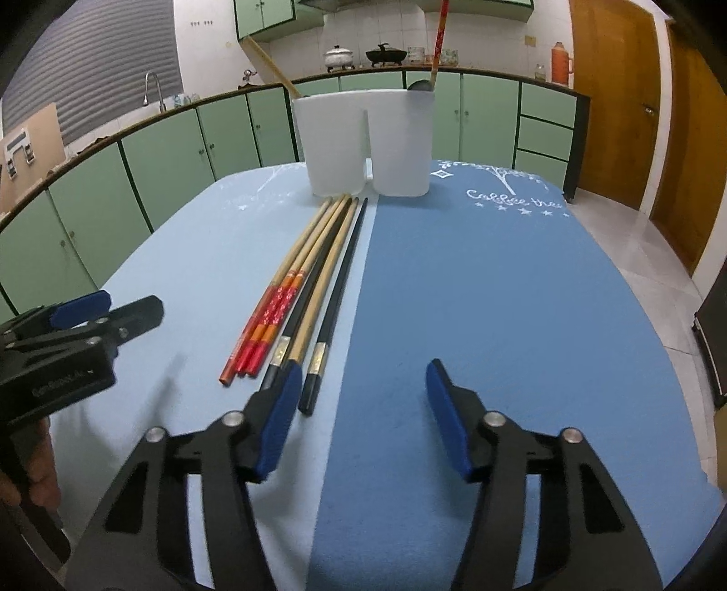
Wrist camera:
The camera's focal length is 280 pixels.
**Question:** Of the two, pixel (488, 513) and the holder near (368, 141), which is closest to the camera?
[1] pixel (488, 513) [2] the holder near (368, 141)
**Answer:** [1]

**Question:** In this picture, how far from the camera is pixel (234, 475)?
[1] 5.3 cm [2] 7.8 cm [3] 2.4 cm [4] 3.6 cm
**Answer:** [1]

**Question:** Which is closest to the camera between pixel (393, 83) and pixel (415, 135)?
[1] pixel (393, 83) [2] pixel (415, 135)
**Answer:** [2]

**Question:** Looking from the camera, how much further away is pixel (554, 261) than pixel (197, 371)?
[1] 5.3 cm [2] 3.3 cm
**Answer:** [1]

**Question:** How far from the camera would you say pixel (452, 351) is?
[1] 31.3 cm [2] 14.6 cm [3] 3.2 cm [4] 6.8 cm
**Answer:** [2]

